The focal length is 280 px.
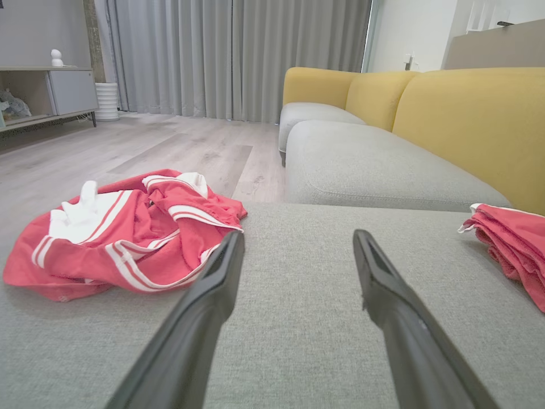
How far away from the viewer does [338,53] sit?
3309 millimetres

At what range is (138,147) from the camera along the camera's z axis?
6.902 feet

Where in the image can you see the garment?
(127, 238)

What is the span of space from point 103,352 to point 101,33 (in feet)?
13.03

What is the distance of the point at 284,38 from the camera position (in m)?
3.27

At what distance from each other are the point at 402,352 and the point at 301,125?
1.45 meters

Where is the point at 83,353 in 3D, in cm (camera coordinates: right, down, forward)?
(-13.4, 10.6, 19.9)

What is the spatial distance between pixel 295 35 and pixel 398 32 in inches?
51.83

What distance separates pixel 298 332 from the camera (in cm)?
21.5

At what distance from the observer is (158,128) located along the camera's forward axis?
9.156 feet

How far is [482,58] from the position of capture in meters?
1.31

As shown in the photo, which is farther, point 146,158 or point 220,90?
point 220,90

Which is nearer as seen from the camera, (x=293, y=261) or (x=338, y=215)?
(x=293, y=261)

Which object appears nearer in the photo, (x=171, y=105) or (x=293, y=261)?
(x=293, y=261)

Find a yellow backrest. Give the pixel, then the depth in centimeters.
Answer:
(529, 130), 67.7 centimeters

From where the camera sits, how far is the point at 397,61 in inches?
91.46

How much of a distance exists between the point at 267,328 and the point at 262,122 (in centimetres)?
358.9

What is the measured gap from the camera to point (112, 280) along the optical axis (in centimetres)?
23.0

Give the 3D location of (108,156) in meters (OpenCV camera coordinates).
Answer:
(-1.050, -0.308, 1.876)
